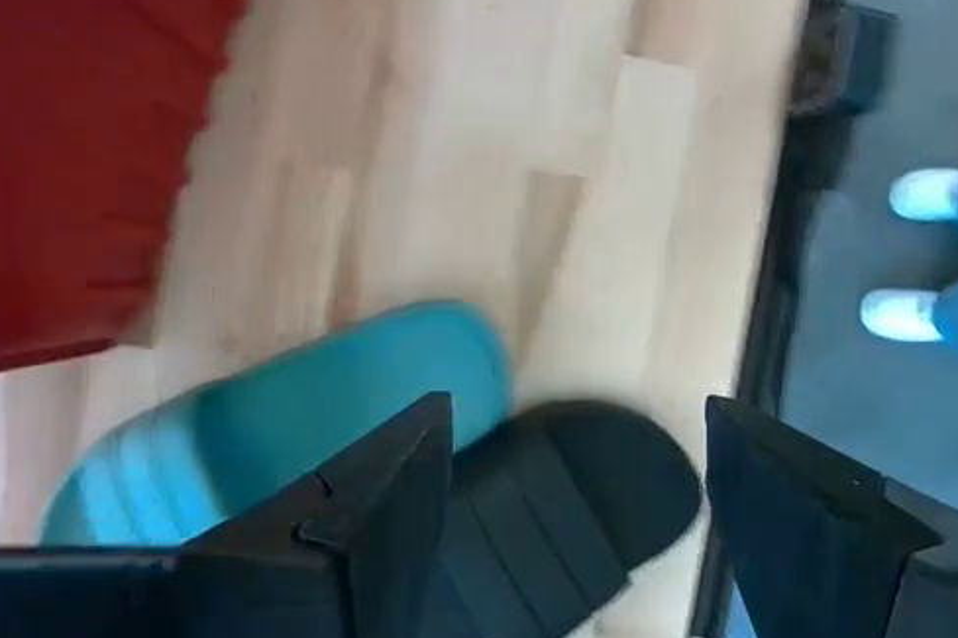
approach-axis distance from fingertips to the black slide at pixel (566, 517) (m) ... 0.163
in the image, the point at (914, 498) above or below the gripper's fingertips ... below
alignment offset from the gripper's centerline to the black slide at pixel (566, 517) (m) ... right by 0.007 and down by 0.144
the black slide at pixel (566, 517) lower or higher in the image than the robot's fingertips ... lower
